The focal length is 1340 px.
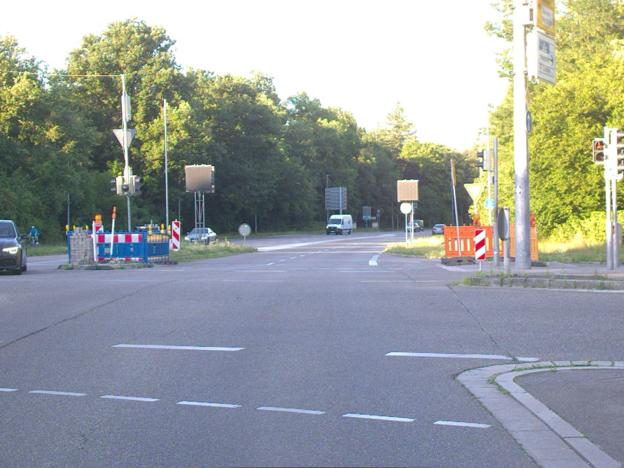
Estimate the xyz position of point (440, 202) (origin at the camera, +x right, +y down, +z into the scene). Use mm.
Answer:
(6976, -1724, 72629)

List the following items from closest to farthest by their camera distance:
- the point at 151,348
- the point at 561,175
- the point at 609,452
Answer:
1. the point at 609,452
2. the point at 151,348
3. the point at 561,175

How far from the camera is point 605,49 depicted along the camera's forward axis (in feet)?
259

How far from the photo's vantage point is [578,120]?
62.2 meters

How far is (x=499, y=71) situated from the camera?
7774 centimetres

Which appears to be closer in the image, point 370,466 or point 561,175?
point 370,466

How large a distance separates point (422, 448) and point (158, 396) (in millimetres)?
2961

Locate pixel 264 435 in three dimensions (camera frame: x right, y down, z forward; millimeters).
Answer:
(-312, 1319, 8804)

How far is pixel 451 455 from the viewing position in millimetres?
8247

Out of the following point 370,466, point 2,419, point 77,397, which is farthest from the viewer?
point 77,397

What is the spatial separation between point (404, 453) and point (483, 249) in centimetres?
2503

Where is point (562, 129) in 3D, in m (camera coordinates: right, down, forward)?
(11.42, -4.74, 60.97)

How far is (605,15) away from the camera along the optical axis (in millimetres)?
75138

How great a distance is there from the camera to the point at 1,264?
34331mm

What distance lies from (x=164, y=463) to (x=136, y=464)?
0.17 meters

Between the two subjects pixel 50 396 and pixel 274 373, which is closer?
pixel 50 396

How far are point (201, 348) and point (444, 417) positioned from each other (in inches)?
201

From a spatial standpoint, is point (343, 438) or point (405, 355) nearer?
point (343, 438)

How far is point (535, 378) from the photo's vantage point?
11.7 m

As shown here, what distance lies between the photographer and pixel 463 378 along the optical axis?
11723 millimetres

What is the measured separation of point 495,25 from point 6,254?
50.4 metres

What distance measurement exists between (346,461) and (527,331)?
8.01 meters

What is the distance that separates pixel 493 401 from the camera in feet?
34.2
